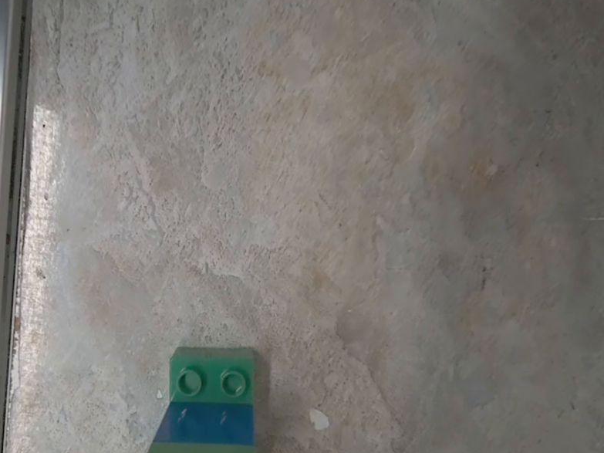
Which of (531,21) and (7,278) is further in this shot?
(531,21)

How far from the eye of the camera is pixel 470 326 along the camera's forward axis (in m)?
0.224

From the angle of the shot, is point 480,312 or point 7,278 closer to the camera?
point 7,278

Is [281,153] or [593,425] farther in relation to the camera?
[593,425]

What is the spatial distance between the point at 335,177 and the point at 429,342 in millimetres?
73

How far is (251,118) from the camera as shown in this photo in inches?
8.21

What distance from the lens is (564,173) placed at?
0.754 feet

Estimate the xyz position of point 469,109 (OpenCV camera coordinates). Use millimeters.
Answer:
(62, -41, 223)

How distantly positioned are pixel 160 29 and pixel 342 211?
9.7 centimetres

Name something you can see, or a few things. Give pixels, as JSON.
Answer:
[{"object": "long green base brick", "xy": [215, 379]}, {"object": "blue brick", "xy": [212, 427]}]

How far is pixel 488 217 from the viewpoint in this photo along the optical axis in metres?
0.225

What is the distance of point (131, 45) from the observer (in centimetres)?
20.0

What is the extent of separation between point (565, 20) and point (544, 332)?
0.113 m

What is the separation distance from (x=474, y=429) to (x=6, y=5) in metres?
0.243

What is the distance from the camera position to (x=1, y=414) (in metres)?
0.193

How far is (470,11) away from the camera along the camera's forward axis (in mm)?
223

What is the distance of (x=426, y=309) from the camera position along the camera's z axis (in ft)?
0.725

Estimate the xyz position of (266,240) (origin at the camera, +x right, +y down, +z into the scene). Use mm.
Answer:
(-16, 6, 210)
